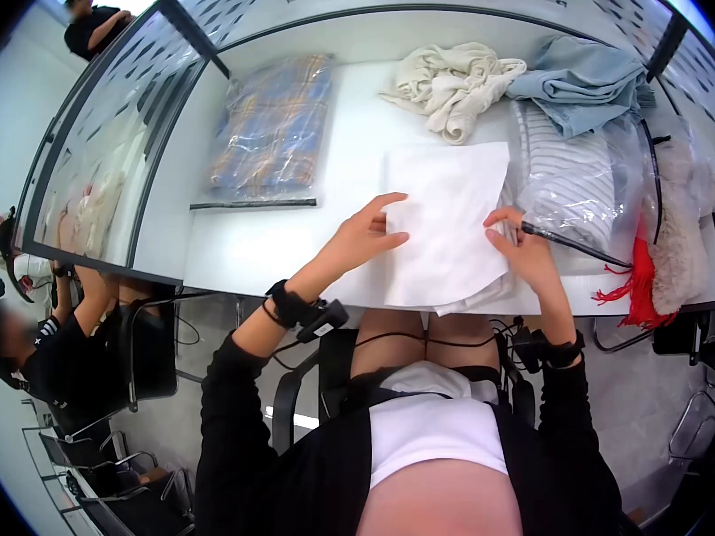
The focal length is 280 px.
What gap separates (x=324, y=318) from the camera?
0.333 meters

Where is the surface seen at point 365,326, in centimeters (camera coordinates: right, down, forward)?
(1.8, 12.6, 58.9)

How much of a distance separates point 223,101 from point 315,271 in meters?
0.456

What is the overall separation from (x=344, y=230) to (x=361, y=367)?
339 mm

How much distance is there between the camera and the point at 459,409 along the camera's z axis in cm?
24.2

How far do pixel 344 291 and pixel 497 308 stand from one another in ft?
0.726

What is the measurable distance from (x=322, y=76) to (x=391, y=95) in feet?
0.484

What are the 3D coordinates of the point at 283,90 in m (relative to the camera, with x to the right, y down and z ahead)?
(-0.147, -0.350, 0.446)

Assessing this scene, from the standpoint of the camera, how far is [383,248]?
0.323 m

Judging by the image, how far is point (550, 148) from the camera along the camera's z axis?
0.948ft

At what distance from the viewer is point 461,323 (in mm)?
548

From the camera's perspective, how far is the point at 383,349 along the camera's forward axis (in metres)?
0.548

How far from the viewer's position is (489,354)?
51.5 centimetres

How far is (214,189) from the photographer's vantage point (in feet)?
1.480

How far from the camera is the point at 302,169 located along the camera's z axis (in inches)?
16.35

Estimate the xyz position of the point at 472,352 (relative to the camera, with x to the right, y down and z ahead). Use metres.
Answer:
(0.241, 0.178, 0.523)
